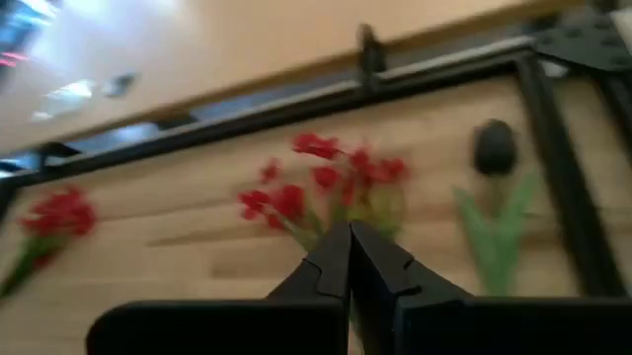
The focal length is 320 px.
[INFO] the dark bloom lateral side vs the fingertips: right
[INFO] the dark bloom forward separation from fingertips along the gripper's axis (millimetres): 171
